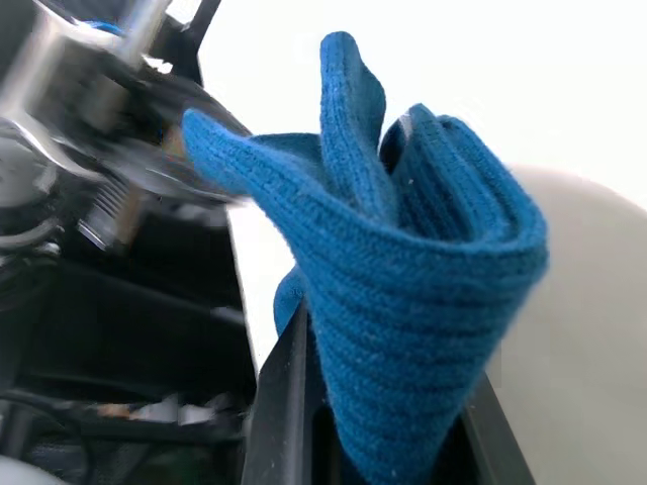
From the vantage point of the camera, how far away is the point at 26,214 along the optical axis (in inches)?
9.86

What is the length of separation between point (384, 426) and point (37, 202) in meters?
0.277

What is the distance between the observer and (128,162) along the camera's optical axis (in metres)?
0.143

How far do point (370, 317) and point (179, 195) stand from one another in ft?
0.343

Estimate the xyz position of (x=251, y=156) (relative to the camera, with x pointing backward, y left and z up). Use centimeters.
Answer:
(-6.0, 1.1, 1.3)

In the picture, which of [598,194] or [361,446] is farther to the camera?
[598,194]

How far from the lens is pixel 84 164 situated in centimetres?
15.3

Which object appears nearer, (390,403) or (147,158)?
(390,403)

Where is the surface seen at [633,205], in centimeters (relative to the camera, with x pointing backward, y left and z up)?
(-8.8, -7.1, 0.9)

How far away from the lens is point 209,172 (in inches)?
2.82

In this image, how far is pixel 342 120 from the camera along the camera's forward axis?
6.5 centimetres

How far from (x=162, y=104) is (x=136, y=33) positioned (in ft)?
0.091

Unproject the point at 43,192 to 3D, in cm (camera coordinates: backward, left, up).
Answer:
(-24.4, 17.4, 3.2)

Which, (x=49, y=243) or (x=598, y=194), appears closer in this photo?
(x=598, y=194)

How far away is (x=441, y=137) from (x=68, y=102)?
0.133m

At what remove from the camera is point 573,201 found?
0.098 m

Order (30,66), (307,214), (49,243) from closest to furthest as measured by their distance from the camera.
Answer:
(307,214) < (30,66) < (49,243)

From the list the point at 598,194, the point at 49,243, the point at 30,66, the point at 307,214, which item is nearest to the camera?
the point at 307,214

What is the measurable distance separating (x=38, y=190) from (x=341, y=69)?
0.243m

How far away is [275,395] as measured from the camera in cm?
6.1

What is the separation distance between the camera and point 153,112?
0.145 m

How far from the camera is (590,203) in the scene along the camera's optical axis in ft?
0.311

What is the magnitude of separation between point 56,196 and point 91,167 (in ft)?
0.420
